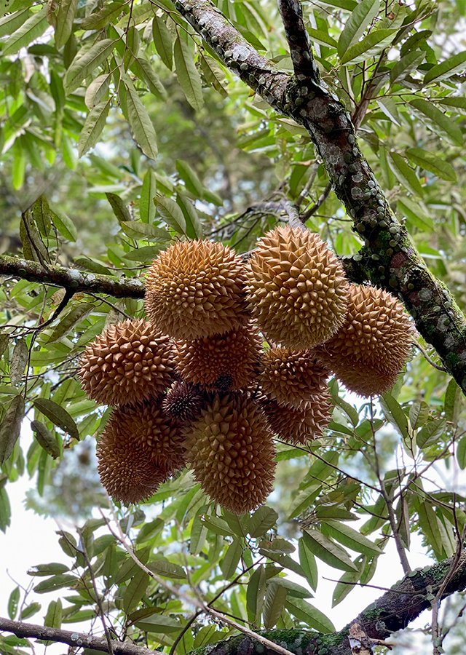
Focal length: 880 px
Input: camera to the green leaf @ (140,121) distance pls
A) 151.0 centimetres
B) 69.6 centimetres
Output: A)
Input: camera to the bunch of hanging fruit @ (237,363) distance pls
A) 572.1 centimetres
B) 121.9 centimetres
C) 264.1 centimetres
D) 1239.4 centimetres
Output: B)
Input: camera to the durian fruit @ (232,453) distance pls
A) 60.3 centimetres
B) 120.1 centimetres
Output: B)
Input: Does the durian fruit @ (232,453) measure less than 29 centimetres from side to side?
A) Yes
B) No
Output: A)
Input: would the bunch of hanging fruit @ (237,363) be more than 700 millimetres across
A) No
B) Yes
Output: A)
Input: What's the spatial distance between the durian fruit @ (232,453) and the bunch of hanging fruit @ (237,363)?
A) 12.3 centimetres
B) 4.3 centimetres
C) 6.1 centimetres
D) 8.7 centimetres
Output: A)
